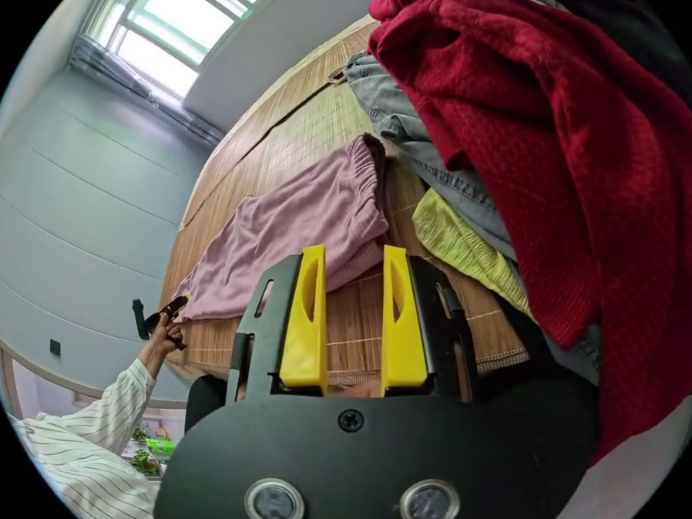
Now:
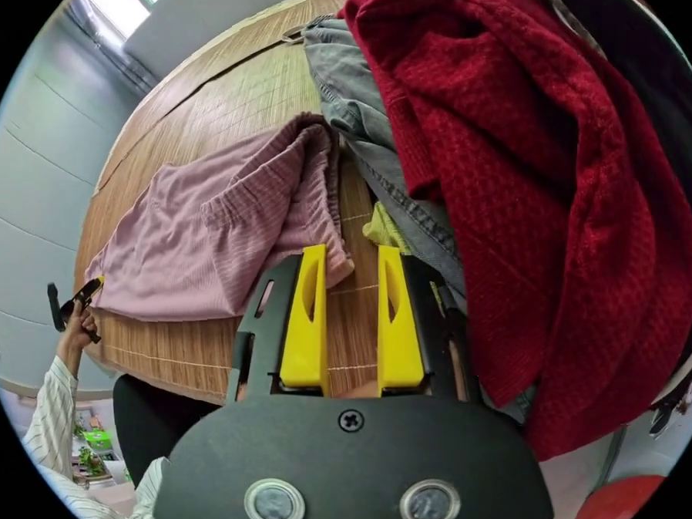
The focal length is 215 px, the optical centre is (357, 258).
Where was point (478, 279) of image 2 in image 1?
[511, 215]
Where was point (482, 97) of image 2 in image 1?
[470, 79]
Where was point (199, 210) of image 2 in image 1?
[279, 225]
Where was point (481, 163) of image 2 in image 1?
[485, 124]
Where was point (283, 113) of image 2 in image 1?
[345, 140]
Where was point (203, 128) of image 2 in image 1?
[279, 164]
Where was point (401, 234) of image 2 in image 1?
[451, 206]
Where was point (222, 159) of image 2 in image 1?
[294, 184]
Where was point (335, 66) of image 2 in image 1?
[376, 93]
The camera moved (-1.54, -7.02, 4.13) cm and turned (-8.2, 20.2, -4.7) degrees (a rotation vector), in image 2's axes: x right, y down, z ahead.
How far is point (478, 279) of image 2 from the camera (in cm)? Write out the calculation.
Same point in image 1: (511, 215)
Lens distortion: too large to triangulate
Depth: about 14.9 cm
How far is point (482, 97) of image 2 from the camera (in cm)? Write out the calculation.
Same point in image 1: (470, 79)
Lens distortion: too large to triangulate
Depth: about 10.1 cm
